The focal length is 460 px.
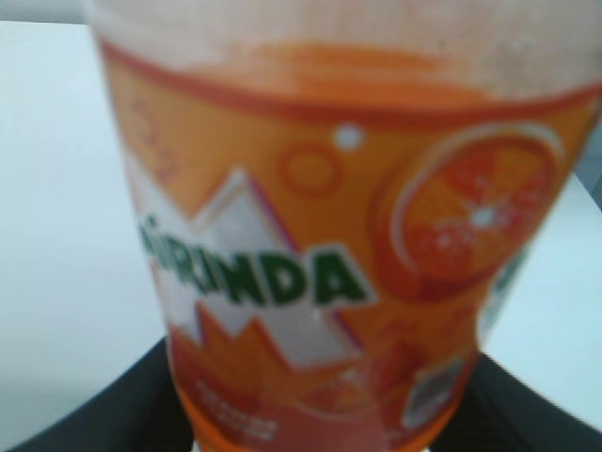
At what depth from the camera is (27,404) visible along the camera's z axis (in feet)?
0.56

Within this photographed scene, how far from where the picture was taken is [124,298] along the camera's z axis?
8.42 inches

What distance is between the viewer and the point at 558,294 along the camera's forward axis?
0.751ft

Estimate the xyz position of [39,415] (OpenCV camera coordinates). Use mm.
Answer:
(-95, 74, 169)

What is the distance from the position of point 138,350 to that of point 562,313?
0.632 ft

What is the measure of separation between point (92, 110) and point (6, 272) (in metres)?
0.16

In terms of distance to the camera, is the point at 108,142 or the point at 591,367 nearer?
the point at 591,367

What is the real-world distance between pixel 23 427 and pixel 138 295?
2.64 inches

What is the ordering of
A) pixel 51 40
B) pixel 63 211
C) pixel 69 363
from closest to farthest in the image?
pixel 69 363
pixel 63 211
pixel 51 40

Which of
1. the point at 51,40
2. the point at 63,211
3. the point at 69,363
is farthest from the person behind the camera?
the point at 51,40

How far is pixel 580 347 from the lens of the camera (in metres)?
0.21

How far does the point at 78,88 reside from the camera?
37.0 cm

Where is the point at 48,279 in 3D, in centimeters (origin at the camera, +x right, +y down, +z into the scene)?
(-11.9, 3.2, 22.1)

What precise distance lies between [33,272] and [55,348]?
0.05 metres

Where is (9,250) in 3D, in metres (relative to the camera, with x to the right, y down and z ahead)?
(-0.146, 0.020, 0.234)

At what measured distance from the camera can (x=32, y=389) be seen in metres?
0.18

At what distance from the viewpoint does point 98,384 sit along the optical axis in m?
0.18

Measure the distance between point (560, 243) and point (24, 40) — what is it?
47.0 cm

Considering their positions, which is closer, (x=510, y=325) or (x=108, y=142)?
(x=510, y=325)

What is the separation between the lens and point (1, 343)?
0.628 ft

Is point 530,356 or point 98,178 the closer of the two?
point 530,356

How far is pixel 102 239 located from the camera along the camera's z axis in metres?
0.24

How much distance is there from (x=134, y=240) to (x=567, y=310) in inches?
8.58
